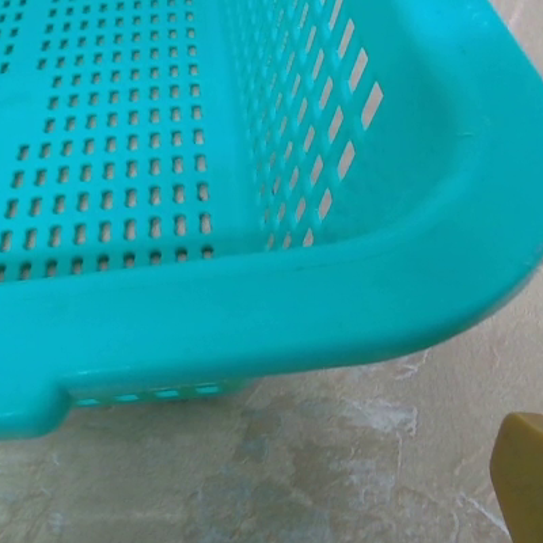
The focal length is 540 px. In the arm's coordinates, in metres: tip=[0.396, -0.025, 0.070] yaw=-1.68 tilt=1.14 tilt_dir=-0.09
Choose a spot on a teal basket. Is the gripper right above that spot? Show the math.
Teal basket: pixel (110, 162)
Spot straight below the gripper: (221, 436)
Offset right in the image ≈ -0.047 m
Offset up in the image ≈ 0.128 m
Image right, in the arm's axes = (cos(yaw), sin(yaw)) = (cos(-1.68), sin(-1.68)) = (-0.109, -0.994)
Image up, in the arm's axes = (-sin(yaw), cos(yaw)) = (0.994, -0.109)
Move = offset right × image right + offset up × image up = -0.047 × (-0.109, -0.994) + 0.128 × (0.994, -0.109) = (0.132, 0.033) m
Goal = tip + move = (0.396, -0.025) + (0.132, 0.033) = (0.528, 0.008) m
Length of the move = √(0.132² + 0.033²) = 0.136 m
Lined up (within 0.02 m)? 0.136 ≥ 0.02, so no
